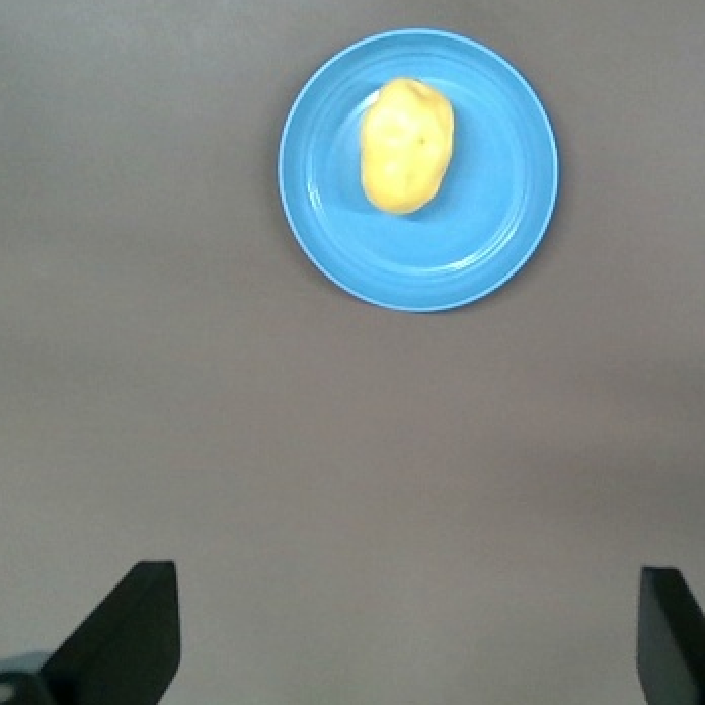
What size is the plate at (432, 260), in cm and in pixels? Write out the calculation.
Physical span ≈ 20.3 cm
Edges: (418, 29), (418, 310)
Apparent span = 310 - 29 = 281 px
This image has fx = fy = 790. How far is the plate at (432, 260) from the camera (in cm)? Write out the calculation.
Distance = focal length × physical span / apparent span = 790 × 20.3 / 281 = 57.1 cm
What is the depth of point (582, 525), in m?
0.646
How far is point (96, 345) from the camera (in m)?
0.611
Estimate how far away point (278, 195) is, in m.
0.590
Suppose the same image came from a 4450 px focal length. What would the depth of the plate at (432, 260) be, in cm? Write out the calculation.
Distance = focal length × physical span / apparent span = 4450 × 20.3 / 281 = 321.5 cm
